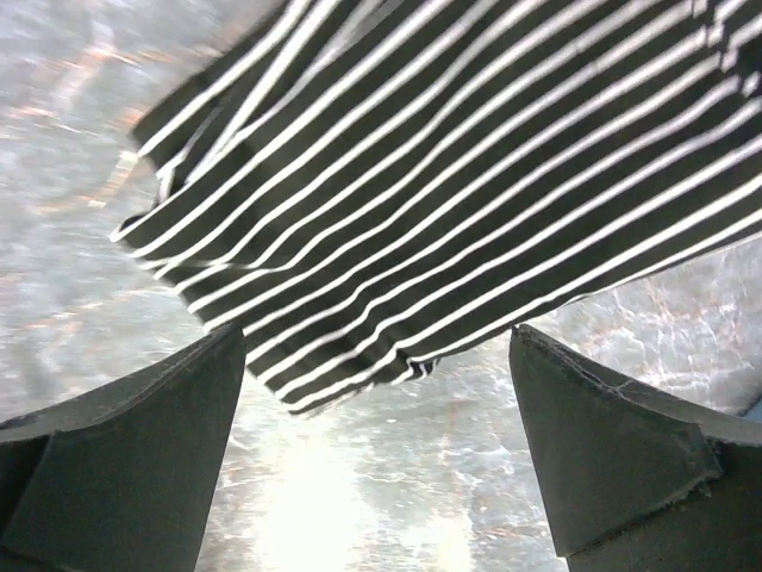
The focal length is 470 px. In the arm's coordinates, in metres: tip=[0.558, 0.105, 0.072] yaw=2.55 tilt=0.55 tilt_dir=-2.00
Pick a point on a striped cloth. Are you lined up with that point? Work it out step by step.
Striped cloth: pixel (453, 179)
Spot straight below the gripper: (388, 281)
Offset right in the picture ≈ 0.025 m
Offset up in the picture ≈ 0.045 m
Picture right, in the arm's axes = (cos(yaw), sin(yaw)) = (cos(2.55), sin(2.55)) = (-0.830, 0.558)
Picture up, in the arm's axes = (-sin(yaw), cos(yaw)) = (-0.558, -0.830)
Move = offset right × picture right + offset up × picture up = 0.025 × (-0.830, 0.558) + 0.045 × (-0.558, -0.830) = (-0.046, -0.023) m
Goal = tip + move = (0.558, 0.105) + (-0.046, -0.023) = (0.512, 0.082) m
Length of the move = √((-0.046)² + (-0.023)²) = 0.051 m
Lined up (within 0.02 m)? 0.051 ≥ 0.02, so no
